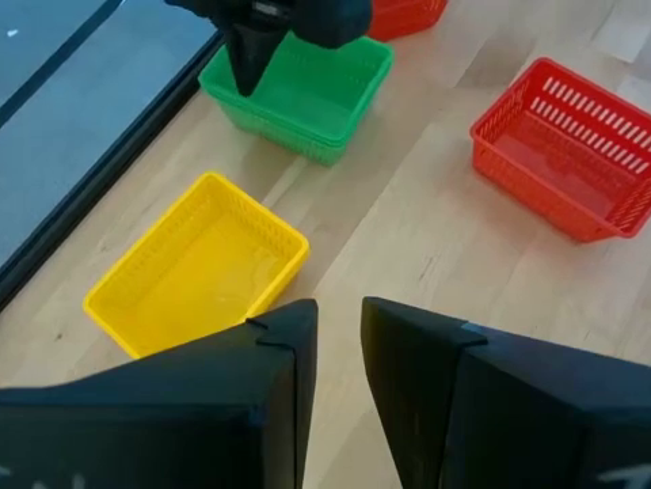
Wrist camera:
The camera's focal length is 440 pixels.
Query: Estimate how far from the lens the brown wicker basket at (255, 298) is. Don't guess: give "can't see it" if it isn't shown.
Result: can't see it
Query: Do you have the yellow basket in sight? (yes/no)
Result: Yes
